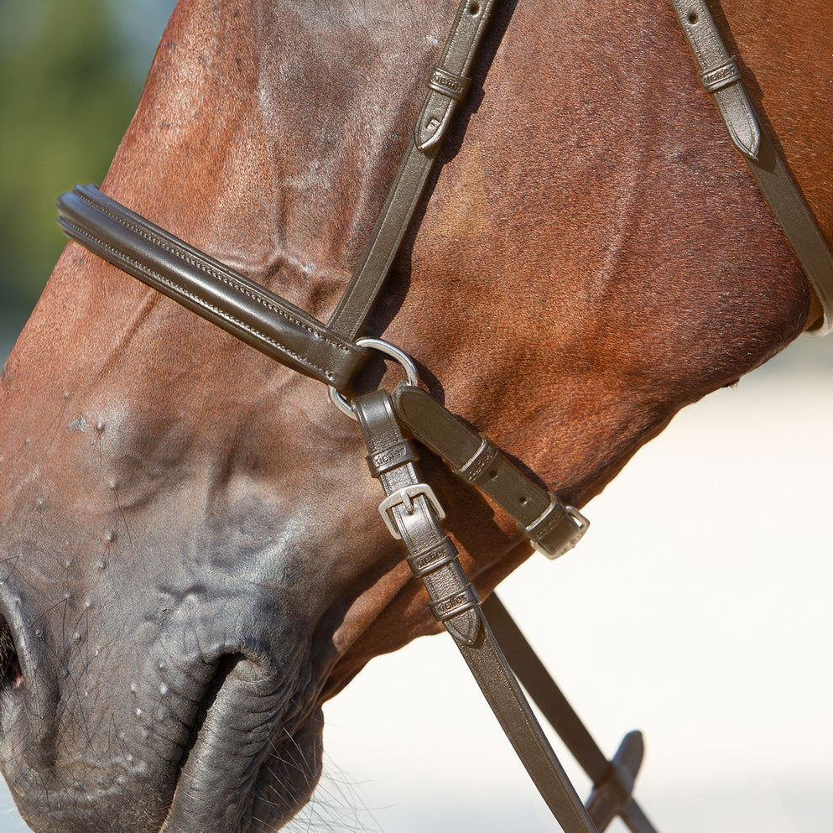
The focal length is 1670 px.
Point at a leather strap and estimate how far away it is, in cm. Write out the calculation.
Location: (208, 288)
Opposite edges: (57, 200), (356, 372)
Apparent size = √((356 - 57)² + (372 - 200)²) = 345 px
Actual size ≈ 18.2 cm
Depth = focal length · actual size / apparent size = 1670 · 18.2 / 345 = 88.1 cm
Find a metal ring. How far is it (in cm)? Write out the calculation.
Location: (387, 352)
Opposite edges: (333, 403), (403, 352)
Apparent size = √((403 - 333)² + (403 - 352)²) = 87 px
Actual size ≈ 4.6 cm
Depth = focal length · actual size / apparent size = 1670 · 4.6 / 87 = 88.3 cm
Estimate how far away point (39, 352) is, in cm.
93.0
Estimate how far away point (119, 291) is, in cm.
90.8
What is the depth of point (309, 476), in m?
0.90
